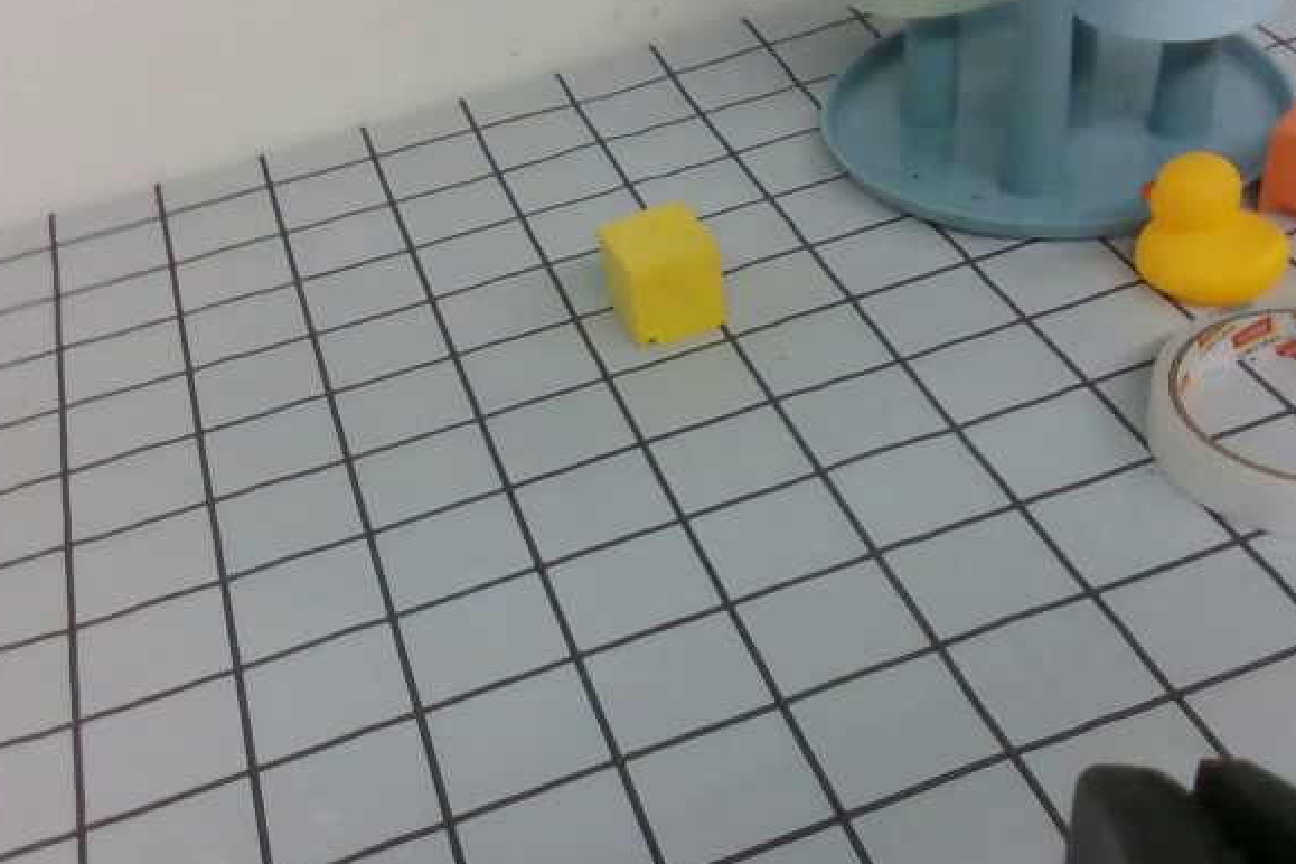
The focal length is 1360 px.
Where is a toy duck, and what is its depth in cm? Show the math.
Position in the image: (1209, 251)
Opposite edges: (1157, 180), (1248, 302)
Size in pixels = √((1248 − 1157)² + (302 − 180)²) = 152 px
True size ≈ 5.2 cm
Depth = focal length × true size / size in pixels = 1360 × 5.2 / 152 = 46.5 cm
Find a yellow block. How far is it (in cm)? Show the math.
Position in the image: (661, 256)
Opposite edges: (646, 210), (684, 337)
Size in pixels = √((684 − 646)² + (337 − 210)²) = 133 px
True size ≈ 4.8 cm
Depth = focal length × true size / size in pixels = 1360 × 4.8 / 133 = 49.1 cm
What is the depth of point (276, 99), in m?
0.622
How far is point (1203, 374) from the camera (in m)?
0.444
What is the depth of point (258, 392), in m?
0.505
